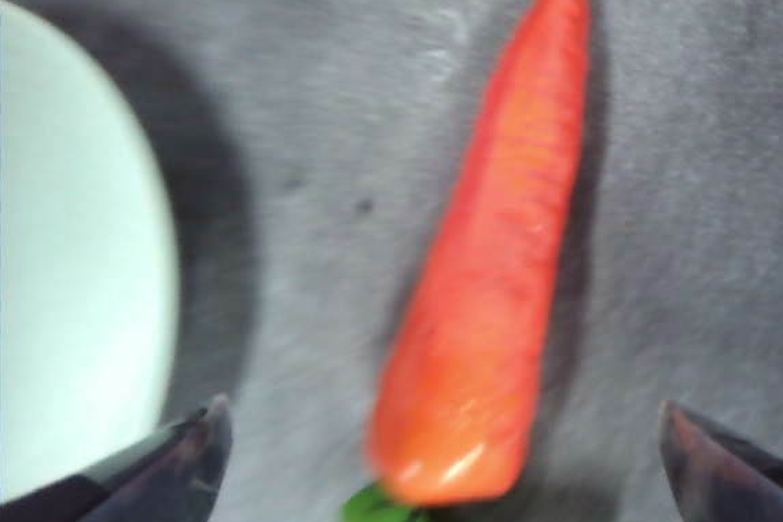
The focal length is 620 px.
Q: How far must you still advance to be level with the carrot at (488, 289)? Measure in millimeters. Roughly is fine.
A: 20 mm along the approach axis.
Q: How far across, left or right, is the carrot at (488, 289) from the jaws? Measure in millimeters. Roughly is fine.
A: 9 mm right or so.
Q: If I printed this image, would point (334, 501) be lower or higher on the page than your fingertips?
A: Point (334, 501) is lower in the image.
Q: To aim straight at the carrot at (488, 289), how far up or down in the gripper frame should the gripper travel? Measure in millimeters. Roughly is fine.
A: 22 mm up in the tool frame.
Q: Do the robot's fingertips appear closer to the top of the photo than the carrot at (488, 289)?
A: No.
